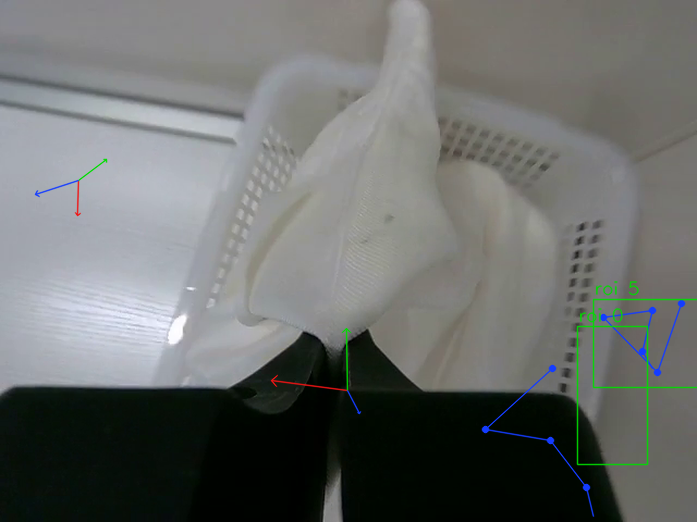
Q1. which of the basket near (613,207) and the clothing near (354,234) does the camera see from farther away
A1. the basket

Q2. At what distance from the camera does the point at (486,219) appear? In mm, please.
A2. approx. 335 millimetres

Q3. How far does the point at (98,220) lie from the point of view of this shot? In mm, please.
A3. approx. 391 millimetres

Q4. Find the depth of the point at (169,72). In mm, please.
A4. approx. 348 millimetres

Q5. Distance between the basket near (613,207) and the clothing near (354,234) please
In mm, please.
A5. approx. 270 millimetres

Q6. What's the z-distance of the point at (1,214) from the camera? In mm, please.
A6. approx. 388 millimetres

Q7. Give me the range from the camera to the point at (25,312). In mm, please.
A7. approx. 376 millimetres

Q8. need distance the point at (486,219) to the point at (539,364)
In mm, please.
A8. approx. 125 millimetres

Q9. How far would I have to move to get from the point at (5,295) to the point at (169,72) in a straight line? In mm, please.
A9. approx. 247 millimetres

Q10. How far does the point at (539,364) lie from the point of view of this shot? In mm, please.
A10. approx. 340 millimetres

